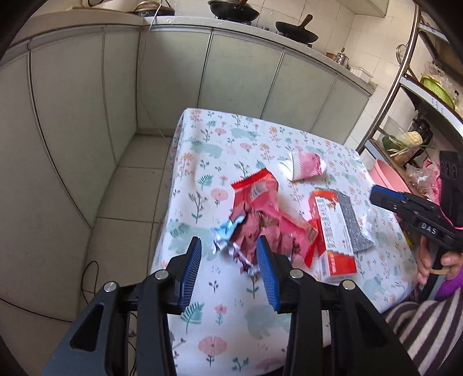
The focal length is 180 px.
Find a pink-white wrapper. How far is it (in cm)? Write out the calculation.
Pixel: (305, 166)
Opposite edges: (299, 151), (305, 180)
Apparent size = √((305 - 299)² + (180 - 151)²) = 30 px
Physical size ≈ 5.1 cm
Depth = focal length × physical size / apparent size = 180 × 5.1 / 30 = 30.6 cm
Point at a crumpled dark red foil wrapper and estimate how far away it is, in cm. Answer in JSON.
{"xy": [246, 231], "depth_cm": 14.7}
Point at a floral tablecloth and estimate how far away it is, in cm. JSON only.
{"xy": [231, 139], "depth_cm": 33.2}
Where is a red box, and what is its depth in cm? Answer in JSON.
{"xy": [333, 228], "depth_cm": 20.5}
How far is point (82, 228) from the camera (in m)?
0.462
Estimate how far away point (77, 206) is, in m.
0.430
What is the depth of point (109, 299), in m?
0.053
